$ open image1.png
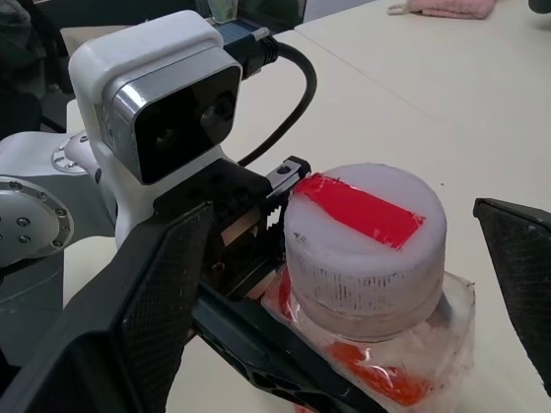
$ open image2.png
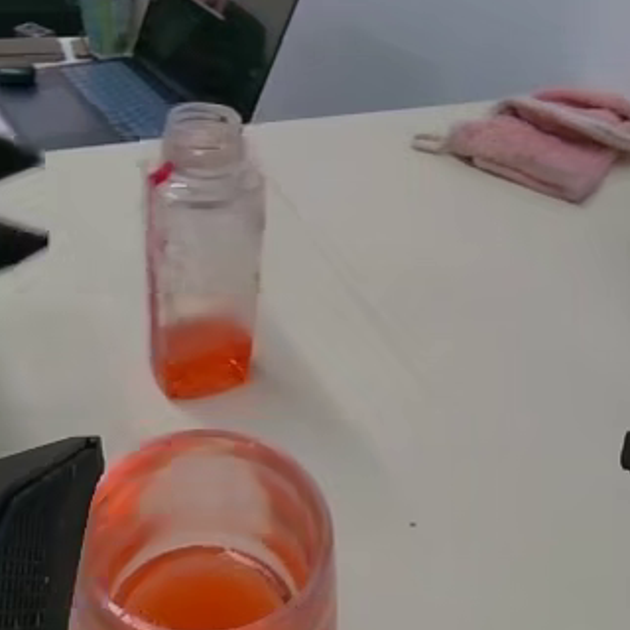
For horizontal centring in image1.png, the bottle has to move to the left.
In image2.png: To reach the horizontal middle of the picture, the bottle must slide right.
